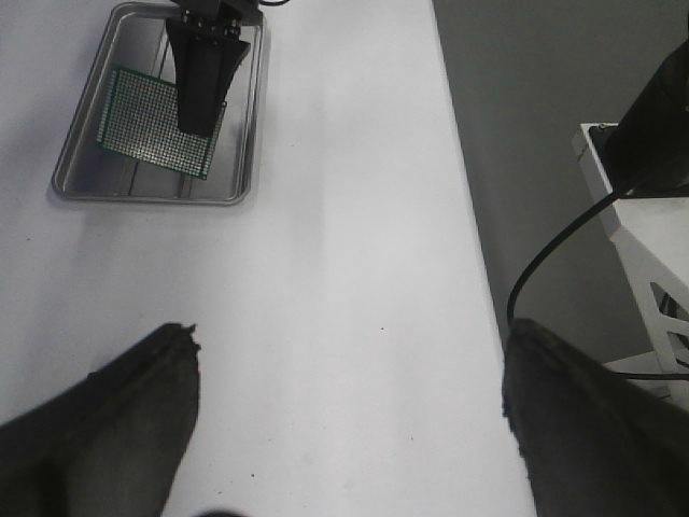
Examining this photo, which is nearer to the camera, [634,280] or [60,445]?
[60,445]

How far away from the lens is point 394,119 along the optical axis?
471 mm

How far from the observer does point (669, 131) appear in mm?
386

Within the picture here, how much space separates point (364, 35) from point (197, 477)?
0.420 m

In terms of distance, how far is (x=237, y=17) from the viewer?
0.362 metres

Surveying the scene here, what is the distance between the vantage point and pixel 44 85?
455 millimetres

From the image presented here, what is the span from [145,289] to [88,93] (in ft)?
0.629

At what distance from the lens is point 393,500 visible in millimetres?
307

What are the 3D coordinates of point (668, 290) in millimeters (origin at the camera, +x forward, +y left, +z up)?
(402, -244, -42)

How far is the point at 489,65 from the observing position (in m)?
1.503

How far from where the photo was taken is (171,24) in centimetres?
33.9

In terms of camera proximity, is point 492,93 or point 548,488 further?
point 492,93

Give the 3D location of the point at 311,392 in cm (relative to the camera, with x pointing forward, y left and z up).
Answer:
(33.5, 2.1, -10.0)

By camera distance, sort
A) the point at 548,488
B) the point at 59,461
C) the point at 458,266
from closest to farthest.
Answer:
the point at 59,461, the point at 548,488, the point at 458,266

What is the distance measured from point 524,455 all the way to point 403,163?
35.6 cm

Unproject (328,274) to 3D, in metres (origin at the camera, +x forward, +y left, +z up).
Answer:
(0.382, 0.012, -0.029)

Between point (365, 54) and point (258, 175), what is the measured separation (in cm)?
18.0

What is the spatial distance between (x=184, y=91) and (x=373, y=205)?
16.2 cm

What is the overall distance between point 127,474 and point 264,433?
0.252 m

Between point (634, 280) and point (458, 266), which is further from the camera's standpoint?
point (634, 280)

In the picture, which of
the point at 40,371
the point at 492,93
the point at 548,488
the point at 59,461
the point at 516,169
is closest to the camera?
the point at 59,461

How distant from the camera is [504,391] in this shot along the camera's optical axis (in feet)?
0.376

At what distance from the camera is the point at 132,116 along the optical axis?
38.9 centimetres
